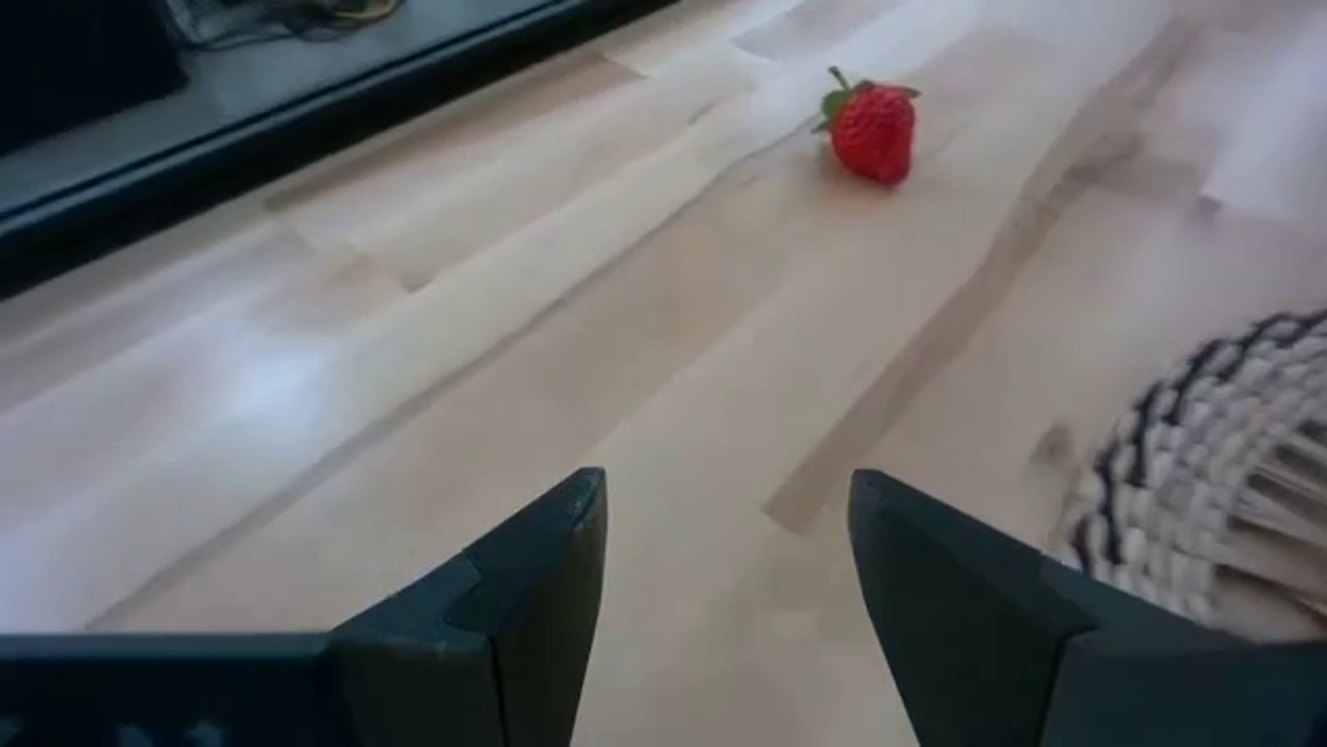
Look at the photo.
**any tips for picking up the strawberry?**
grip it gently, it bruises easily

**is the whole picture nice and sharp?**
no, it's a bit soft and blurry, especially toward the right side.

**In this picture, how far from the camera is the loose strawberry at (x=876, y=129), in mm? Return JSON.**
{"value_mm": 245}

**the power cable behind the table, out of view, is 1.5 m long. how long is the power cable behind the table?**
the power cable is 1.5 m long.

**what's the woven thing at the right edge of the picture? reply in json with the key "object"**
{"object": "woven basket"}

